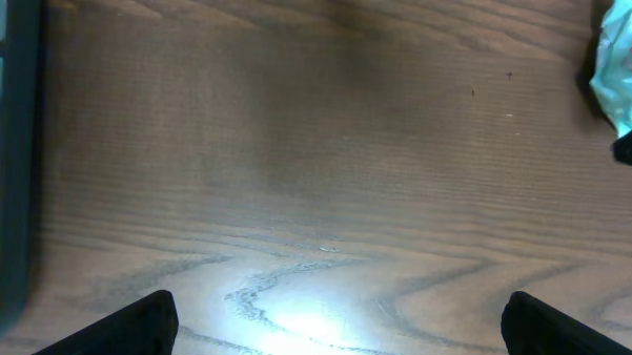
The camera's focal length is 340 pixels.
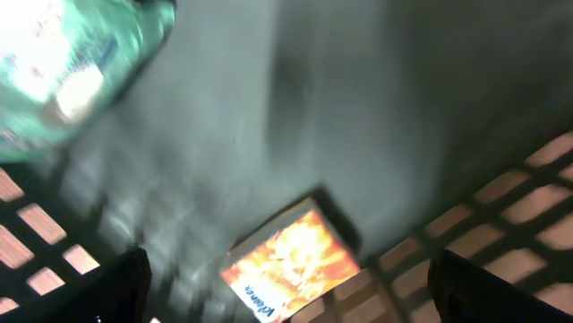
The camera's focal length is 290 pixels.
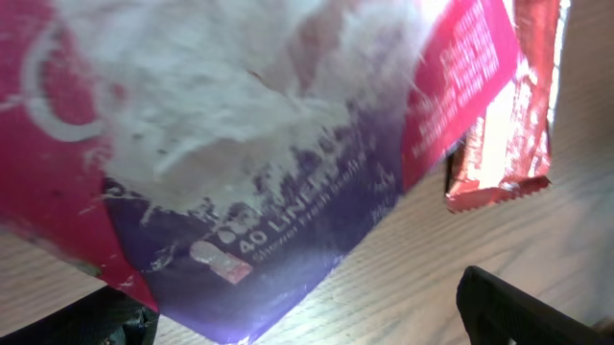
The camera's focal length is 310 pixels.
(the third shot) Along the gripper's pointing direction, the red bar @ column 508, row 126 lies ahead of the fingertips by 0.057 meters.
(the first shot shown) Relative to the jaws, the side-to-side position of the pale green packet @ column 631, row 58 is 0.244 meters to the right.
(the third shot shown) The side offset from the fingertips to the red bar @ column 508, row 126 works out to 0.086 meters to the right.
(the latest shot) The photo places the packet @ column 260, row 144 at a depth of 0.061 meters.
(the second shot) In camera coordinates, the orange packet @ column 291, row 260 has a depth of 0.194 meters.
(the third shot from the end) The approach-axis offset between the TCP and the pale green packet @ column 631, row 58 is 0.231 meters.
